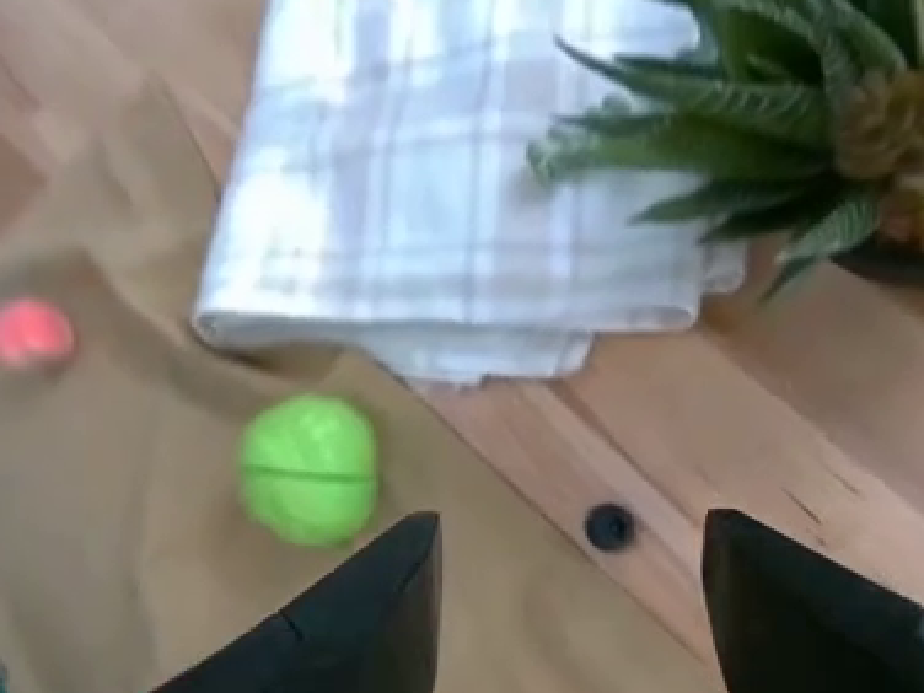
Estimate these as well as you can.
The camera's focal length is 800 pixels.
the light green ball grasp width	1.8 inches
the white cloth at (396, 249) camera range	11.4 inches
